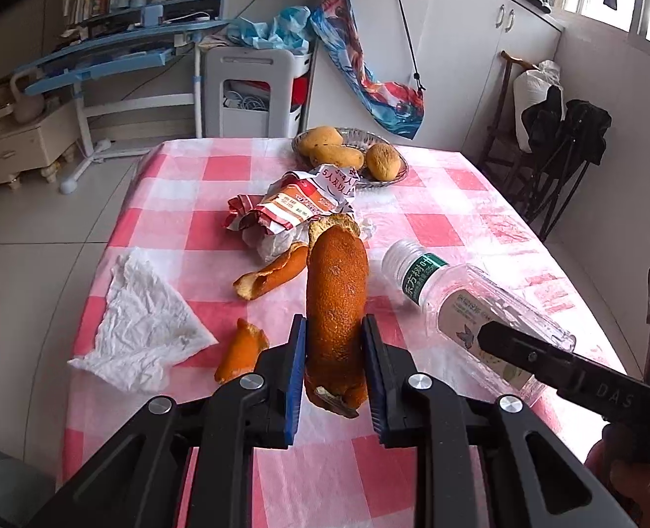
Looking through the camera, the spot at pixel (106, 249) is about 221 mm away.
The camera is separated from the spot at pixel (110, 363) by 131 mm.
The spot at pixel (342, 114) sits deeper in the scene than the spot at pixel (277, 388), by 1035 mm.
